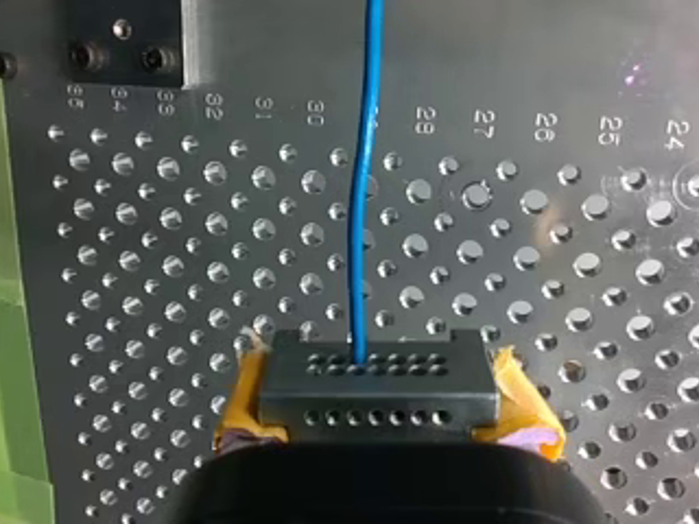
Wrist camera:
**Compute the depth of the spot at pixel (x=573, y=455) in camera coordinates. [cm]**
I'd estimate 24.4 cm.

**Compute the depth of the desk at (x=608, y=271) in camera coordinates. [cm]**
I'd estimate 22.3 cm.

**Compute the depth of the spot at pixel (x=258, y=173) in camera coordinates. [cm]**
I'd estimate 25.2 cm.

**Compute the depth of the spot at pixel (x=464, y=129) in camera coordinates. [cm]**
I'd estimate 22.5 cm.

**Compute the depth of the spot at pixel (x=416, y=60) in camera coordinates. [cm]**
I'd estimate 22.4 cm.

